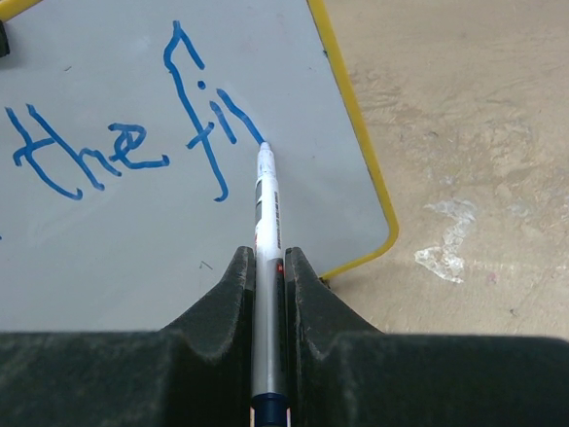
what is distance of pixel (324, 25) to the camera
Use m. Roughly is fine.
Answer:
0.17 meters
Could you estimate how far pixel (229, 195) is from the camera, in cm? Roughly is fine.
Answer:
21 centimeters
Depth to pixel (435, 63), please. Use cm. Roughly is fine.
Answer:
35 centimeters
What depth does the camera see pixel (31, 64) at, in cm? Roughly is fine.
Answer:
16 centimeters
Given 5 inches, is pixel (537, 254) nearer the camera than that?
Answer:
no
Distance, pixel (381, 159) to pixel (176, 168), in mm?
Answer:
175 millimeters
